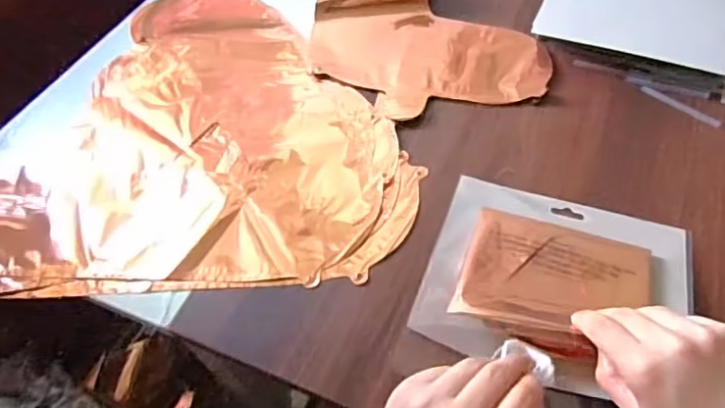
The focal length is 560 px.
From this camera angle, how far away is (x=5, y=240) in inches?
20.81

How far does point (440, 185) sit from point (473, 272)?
0.356 ft

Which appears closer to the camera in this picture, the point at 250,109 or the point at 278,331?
the point at 278,331

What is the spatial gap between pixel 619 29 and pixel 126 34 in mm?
555

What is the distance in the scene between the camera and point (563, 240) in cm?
44.2

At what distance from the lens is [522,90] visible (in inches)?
21.83

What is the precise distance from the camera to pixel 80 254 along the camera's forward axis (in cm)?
51.4

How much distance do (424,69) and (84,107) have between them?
13.89 inches

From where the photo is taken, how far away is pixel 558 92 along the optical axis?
1.808 ft

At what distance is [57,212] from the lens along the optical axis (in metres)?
0.54

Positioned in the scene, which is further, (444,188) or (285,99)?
(285,99)

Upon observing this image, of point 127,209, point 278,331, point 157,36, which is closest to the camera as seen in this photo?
point 278,331

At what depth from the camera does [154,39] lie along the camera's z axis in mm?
660

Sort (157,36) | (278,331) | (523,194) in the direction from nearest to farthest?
(278,331)
(523,194)
(157,36)

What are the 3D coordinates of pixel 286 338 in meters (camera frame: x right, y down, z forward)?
(-0.054, 0.099, 0.437)

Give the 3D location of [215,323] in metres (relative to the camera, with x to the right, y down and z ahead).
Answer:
(-0.110, 0.089, 0.453)

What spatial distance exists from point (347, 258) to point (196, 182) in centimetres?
16.7

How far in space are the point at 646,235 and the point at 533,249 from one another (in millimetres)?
104

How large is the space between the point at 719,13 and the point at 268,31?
0.50m

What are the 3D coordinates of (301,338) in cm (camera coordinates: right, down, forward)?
(-4.4, 9.9, 43.8)

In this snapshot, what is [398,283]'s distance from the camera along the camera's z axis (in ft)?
1.50

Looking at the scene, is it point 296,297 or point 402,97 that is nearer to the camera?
point 296,297

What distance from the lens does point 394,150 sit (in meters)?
0.53
